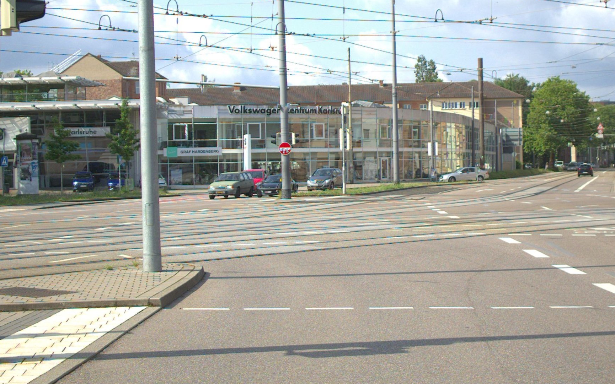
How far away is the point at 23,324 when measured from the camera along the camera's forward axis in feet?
40.2

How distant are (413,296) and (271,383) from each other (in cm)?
641

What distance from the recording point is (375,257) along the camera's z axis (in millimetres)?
21166

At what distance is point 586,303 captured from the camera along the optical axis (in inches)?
576

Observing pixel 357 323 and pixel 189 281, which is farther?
pixel 189 281

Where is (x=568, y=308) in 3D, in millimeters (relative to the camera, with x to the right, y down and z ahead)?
(3020, 1337, 14106)

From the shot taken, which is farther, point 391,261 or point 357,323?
point 391,261

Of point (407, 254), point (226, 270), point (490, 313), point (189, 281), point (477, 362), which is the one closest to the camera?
point (477, 362)

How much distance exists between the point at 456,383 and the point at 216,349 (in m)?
2.55

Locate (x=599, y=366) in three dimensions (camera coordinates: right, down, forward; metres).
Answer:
(2.31, 1.38, 9.66)

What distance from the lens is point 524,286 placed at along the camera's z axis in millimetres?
16582

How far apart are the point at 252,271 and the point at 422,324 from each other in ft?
21.0

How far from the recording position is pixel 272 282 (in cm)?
1685

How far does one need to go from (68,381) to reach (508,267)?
38.7 feet

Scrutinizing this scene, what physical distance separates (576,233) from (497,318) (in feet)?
46.6

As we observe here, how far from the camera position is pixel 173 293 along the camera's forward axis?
46.4 ft

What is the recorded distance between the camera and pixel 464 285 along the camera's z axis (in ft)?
54.5

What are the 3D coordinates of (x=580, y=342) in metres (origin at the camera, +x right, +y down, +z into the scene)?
(2.50, 1.37, 11.15)

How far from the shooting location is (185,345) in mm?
10789

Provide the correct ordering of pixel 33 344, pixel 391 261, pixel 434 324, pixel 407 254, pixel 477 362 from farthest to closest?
pixel 407 254 → pixel 391 261 → pixel 434 324 → pixel 33 344 → pixel 477 362

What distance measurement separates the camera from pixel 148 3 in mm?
16793

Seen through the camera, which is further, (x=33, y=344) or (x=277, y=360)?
(x=33, y=344)

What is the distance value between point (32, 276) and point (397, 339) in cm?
829
